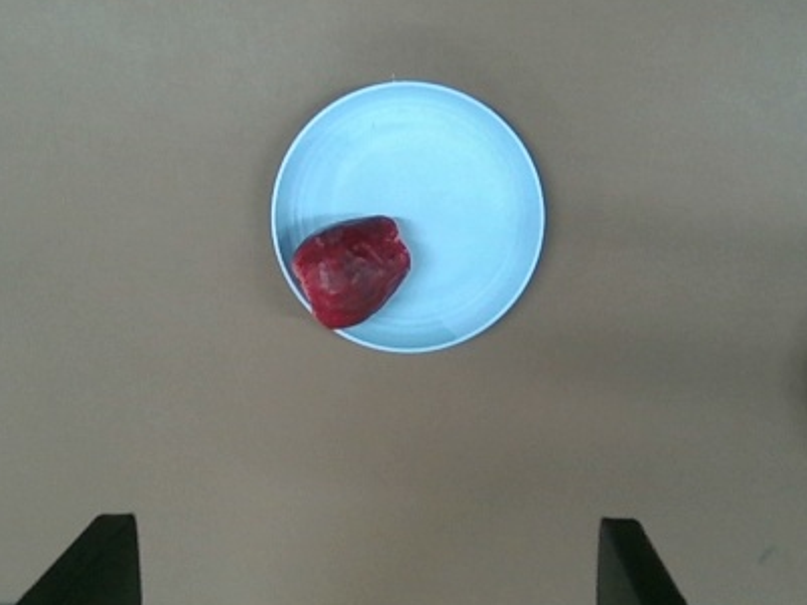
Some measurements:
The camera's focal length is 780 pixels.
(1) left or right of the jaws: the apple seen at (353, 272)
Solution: Left.
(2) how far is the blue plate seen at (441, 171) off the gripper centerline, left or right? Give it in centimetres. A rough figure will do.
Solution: 3 centimetres right.
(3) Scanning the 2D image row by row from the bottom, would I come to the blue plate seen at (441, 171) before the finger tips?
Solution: No.
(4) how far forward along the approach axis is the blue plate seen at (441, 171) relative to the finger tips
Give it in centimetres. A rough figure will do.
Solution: 43 centimetres.
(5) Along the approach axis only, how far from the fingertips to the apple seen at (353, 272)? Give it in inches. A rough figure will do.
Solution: 14 inches.
